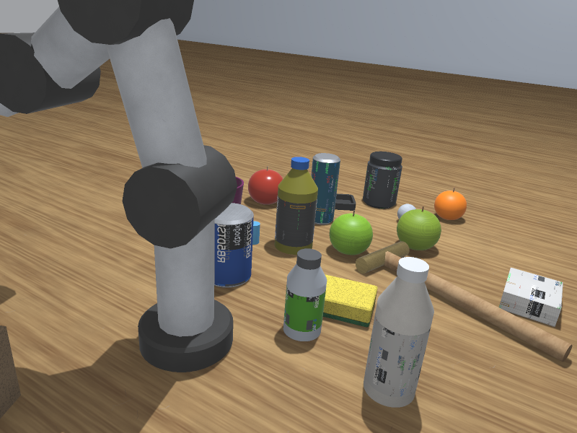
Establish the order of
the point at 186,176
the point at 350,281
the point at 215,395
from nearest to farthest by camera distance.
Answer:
the point at 186,176 < the point at 215,395 < the point at 350,281

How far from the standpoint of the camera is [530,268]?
81.7cm

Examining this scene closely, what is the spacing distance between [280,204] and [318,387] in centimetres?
33.8

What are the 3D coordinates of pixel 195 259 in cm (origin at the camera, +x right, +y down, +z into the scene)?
(-10.0, 4.6, 50.0)

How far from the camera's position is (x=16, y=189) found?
3.234 feet

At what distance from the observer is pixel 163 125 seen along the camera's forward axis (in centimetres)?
44.3

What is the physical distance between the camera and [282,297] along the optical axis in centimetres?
68.3

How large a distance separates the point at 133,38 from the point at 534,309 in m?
0.624

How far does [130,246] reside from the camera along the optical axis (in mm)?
793

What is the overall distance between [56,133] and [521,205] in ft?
4.260

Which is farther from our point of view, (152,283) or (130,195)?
(152,283)

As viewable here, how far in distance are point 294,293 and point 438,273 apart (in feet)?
1.047

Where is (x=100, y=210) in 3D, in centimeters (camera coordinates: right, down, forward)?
(-37.0, -1.2, 91.8)

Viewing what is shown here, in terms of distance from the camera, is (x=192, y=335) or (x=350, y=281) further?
(x=350, y=281)

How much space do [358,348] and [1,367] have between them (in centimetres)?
39.2

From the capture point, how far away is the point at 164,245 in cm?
47.4

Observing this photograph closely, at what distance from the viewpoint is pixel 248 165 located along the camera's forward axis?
1241 millimetres

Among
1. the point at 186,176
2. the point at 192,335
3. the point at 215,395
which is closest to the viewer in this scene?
the point at 186,176

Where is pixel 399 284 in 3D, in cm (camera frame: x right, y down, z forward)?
(11.1, 6.8, 46.8)

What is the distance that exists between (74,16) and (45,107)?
0.538 feet

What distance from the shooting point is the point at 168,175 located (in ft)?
1.446

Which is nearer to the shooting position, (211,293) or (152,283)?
(211,293)

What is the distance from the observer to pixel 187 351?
517 mm
